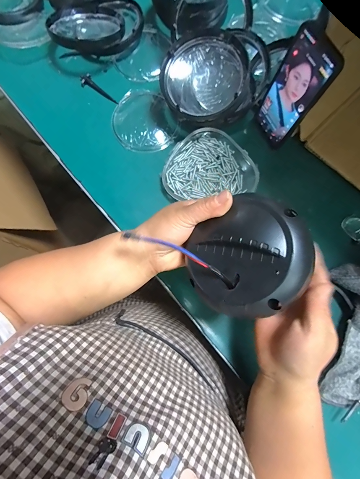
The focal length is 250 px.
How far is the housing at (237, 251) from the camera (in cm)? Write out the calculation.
Edges: (123, 236), (310, 236)
Actual size across the view ≈ 18.7 cm
Size in the image = 310 - 123 = 187 px
Distance = focal length * actual size / size in the image = 250 * 18.7 / 187 = 25.0 cm
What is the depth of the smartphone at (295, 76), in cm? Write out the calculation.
Edges: (329, 38), (259, 127)
Actual size across the view ≈ 16.9 cm
Size in the image = sqrt((329 - 259)^2 + (127 - 38)^2) = 113 px
Distance = focal length * actual size / size in the image = 250 * 16.9 / 113 = 37.4 cm
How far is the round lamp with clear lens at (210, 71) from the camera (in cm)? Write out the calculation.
Edges: (206, 30), (206, 125)
Actual size across the view ≈ 15.9 cm
Size in the image = 125 - 30 = 95 px
Distance = focal length * actual size / size in the image = 250 * 15.9 / 95 = 41.8 cm
